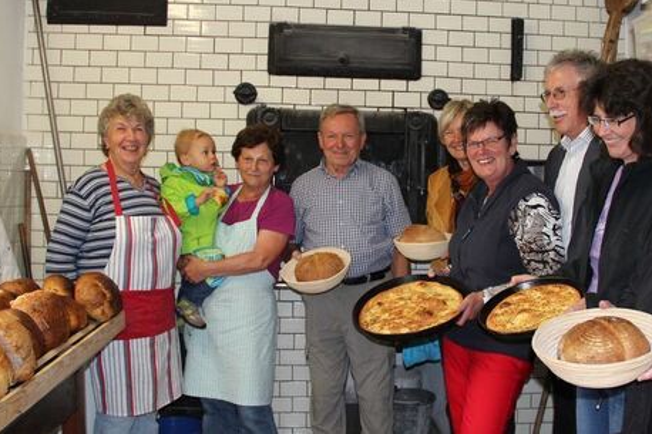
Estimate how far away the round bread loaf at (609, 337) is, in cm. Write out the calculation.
Endpoints: (557, 349), (649, 342)
True size ≈ 20.5 cm
Size in the image = √((649 − 557)² + (349 − 342)²) = 92 px
Focal length ≈ 700 px
Depth = focal length × true size ÷ size in the image = 700 × 20.5 ÷ 92 = 156.0 cm
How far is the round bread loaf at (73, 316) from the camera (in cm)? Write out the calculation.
Endpoints: (62, 295), (74, 333)
True size ≈ 12.8 cm
Size in the image = √((74 − 62)² + (333 − 295)²) = 40 px
Depth = focal length × true size ÷ size in the image = 700 × 12.8 ÷ 40 = 224.0 cm
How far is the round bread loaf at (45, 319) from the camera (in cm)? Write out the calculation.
Endpoints: (24, 293), (64, 341)
True size ≈ 18.1 cm
Size in the image = √((64 − 24)² + (341 − 293)²) = 62 px
Depth = focal length × true size ÷ size in the image = 700 × 18.1 ÷ 62 = 204.4 cm
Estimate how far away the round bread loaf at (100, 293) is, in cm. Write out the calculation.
Endpoints: (98, 272), (98, 321)
True size ≈ 17.0 cm
Size in the image = 321 − 272 = 49 px
Depth = focal length × true size ÷ size in the image = 700 × 17.0 ÷ 49 = 242.9 cm
